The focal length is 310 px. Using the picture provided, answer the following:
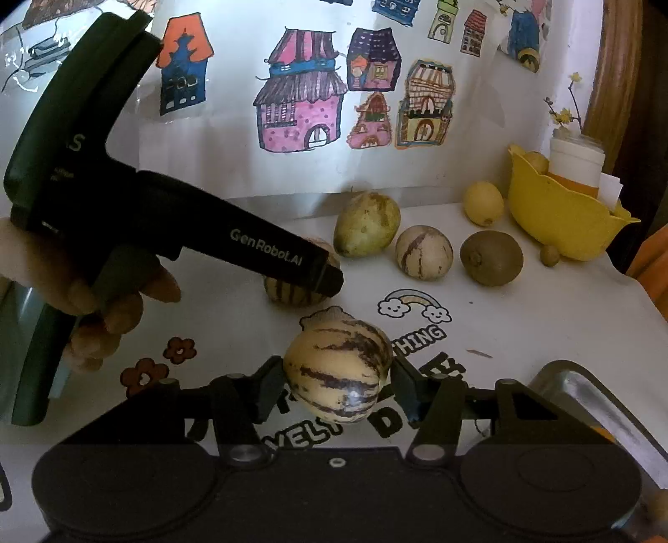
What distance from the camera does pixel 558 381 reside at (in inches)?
6.93

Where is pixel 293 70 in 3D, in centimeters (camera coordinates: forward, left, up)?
(20.5, 3.5, 17.3)

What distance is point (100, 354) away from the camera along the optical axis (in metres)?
0.104

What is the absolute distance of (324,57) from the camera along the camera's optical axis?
0.207 meters

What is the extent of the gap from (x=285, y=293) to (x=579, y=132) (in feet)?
1.667

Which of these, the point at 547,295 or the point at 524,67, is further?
the point at 524,67

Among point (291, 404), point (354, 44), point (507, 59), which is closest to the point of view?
point (291, 404)

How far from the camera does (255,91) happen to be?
204 millimetres

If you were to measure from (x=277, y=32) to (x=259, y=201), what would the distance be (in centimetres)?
15.4

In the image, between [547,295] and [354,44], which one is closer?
[354,44]

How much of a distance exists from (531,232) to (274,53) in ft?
1.179

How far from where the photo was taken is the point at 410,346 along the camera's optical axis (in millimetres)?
203

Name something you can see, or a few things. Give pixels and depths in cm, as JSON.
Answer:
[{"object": "tabletop", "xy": [522, 326], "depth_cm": 23.2}]

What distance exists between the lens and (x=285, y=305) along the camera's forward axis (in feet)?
0.712

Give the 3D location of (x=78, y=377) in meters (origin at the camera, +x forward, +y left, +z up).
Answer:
(0.139, 0.162, -0.056)

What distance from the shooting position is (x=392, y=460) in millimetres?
54

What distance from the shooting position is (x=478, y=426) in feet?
0.487

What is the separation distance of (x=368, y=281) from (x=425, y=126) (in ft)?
0.613
